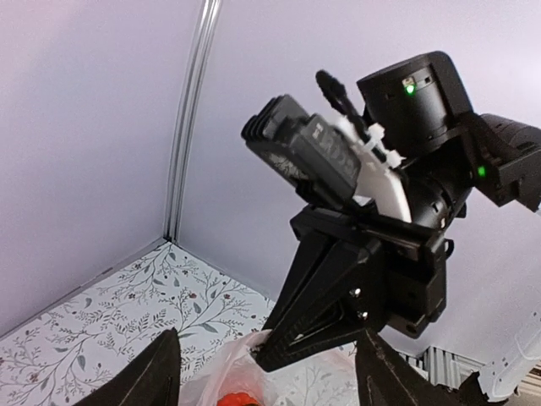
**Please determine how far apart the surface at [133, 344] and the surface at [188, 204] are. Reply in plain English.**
The vector from the surface at [133, 344] to the surface at [188, 204] has a length of 14.8 in.

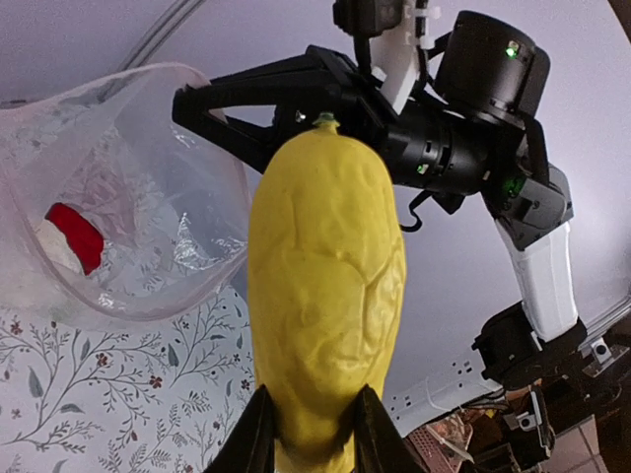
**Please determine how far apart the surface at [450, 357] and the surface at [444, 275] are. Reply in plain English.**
The vector from the surface at [450, 357] to the surface at [444, 275] has a length of 8.2 in.

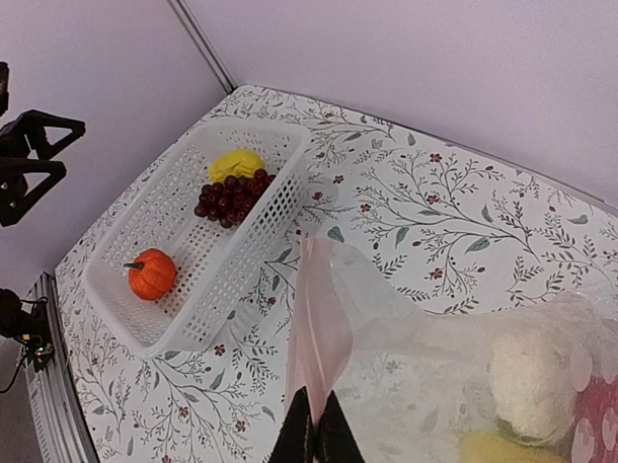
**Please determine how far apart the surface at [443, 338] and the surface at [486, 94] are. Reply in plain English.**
The vector from the surface at [443, 338] to the surface at [486, 94] has a length of 11.8 in.

